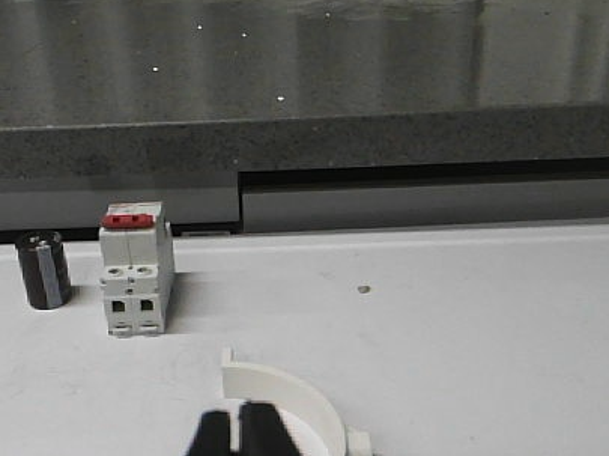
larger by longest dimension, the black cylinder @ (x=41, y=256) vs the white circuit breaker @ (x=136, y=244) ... white circuit breaker
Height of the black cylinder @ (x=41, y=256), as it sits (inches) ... 1.9
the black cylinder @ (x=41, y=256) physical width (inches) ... 1.1
